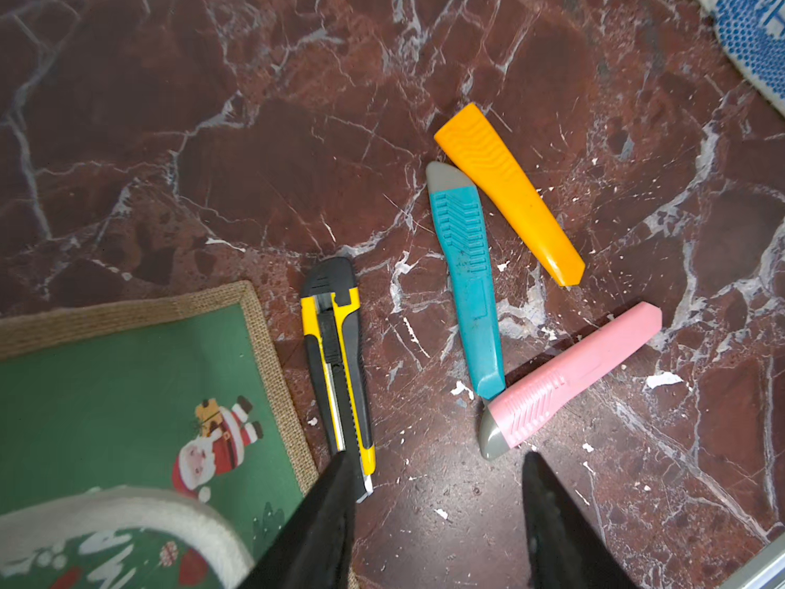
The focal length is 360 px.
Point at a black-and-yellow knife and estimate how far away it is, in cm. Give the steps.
Pixel: (331, 302)
Opposite edges: (312, 383), (364, 378)
Size in pixels = sqrt((364 - 312)**2 + (383 - 378)**2) = 52 px
Actual size ~ 3.4 cm
Depth = focal length * actual size / size in pixels = 360 * 3.4 / 52 = 23.5 cm
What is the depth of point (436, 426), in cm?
25.8
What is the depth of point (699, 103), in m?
0.26
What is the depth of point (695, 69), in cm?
26.1
